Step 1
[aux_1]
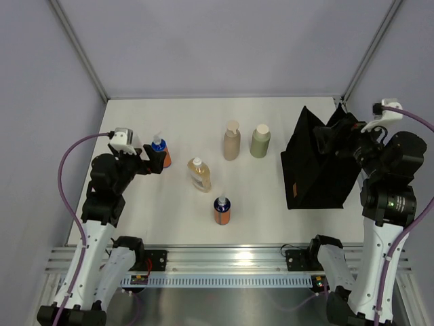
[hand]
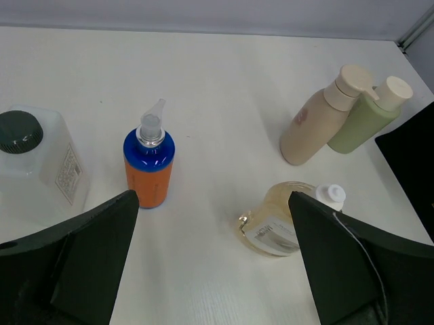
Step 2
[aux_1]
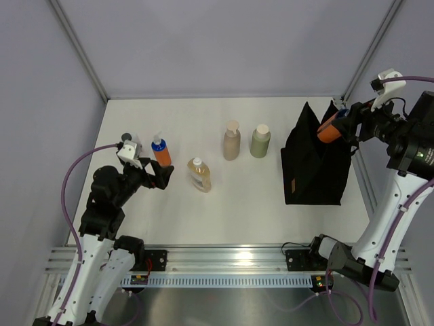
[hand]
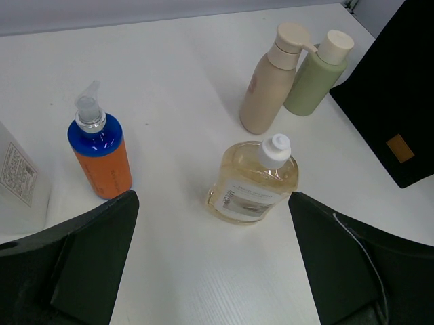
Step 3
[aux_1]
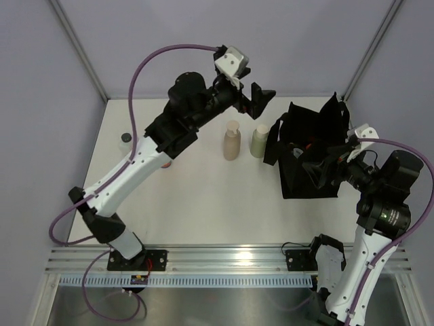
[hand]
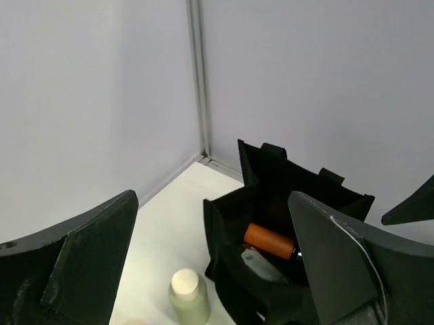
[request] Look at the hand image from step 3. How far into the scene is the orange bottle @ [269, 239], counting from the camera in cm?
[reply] 61.9cm
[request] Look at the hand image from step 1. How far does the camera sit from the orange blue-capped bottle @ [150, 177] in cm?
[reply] 28.9cm
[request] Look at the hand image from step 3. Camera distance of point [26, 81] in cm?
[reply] 44.8cm
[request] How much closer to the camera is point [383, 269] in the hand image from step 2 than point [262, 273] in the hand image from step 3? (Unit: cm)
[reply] 49.8cm
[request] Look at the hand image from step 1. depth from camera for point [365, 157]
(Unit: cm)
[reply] 53.8cm
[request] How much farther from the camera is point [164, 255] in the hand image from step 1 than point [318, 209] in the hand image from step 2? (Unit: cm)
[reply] 24.8cm
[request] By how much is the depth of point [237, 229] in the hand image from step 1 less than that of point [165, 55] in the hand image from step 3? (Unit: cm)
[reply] 28.7cm
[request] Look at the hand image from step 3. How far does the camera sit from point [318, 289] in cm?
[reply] 11.2cm
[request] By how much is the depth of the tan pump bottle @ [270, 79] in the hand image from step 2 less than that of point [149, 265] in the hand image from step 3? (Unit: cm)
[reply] 25.0cm
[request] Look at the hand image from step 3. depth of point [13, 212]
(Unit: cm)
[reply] 50.6cm
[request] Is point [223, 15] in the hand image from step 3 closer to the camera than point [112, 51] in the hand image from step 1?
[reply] no
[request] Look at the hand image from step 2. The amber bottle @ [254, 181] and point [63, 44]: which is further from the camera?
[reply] point [63, 44]
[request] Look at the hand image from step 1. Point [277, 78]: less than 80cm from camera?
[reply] yes
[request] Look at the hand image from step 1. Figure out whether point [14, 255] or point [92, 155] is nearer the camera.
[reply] point [14, 255]
